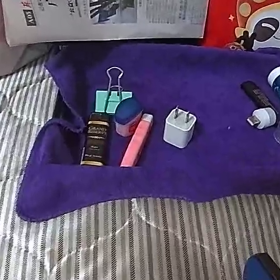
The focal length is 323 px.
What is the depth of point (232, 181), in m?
0.286
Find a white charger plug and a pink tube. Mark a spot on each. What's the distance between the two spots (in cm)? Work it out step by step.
White charger plug: pixel (179, 126), depth: about 32.2 cm
Pink tube: pixel (137, 142), depth: about 32.5 cm
Gap in the image plane: about 4.6 cm
Depth gap = 32.5 - 32.2 = 0.3 cm
Distance = sqrt(gap in the image plane^2 + depth gap^2) = sqrt(4.6^2 + 0.3^2) = 4.6 cm
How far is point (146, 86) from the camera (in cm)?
40.4
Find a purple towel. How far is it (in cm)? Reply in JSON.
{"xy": [215, 178], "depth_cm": 28.2}
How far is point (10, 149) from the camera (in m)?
0.349
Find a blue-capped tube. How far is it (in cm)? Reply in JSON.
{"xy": [128, 115], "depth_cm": 32.6}
